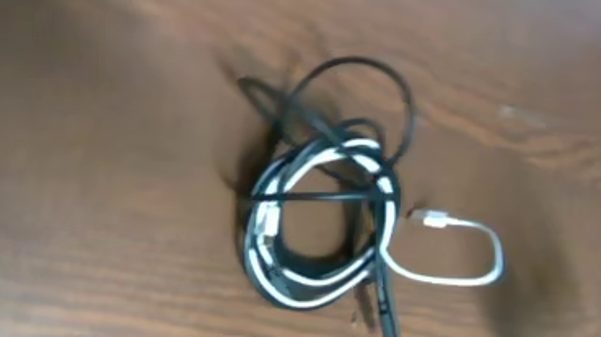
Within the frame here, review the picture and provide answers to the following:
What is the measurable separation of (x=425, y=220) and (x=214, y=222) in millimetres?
201

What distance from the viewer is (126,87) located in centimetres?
30.2

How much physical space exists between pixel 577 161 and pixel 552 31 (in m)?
0.145

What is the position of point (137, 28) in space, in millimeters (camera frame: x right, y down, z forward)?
(-97, -83, 312)

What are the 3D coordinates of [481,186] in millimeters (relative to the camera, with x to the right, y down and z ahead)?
(163, 18, 512)

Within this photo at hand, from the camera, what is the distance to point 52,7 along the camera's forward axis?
28.1cm

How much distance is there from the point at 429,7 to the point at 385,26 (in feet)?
0.209

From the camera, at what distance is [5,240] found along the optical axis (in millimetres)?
248

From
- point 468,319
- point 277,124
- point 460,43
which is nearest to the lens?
point 277,124

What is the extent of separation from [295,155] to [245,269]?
0.262 feet

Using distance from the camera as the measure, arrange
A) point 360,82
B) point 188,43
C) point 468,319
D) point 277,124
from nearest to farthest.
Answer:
point 188,43
point 277,124
point 360,82
point 468,319

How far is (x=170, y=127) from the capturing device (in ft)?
1.040

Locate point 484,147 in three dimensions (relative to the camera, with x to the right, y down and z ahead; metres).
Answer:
(0.168, -0.018, 0.521)

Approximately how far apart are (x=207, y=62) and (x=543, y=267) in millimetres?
413

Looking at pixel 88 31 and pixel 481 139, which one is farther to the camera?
pixel 481 139

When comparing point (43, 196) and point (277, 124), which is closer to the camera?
point (43, 196)

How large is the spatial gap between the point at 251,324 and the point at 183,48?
181 mm

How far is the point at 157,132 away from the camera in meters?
0.311

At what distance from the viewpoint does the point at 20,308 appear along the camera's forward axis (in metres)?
0.248

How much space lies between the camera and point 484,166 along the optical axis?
0.518m

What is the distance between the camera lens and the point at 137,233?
29.4 cm

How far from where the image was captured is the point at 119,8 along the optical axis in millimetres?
306
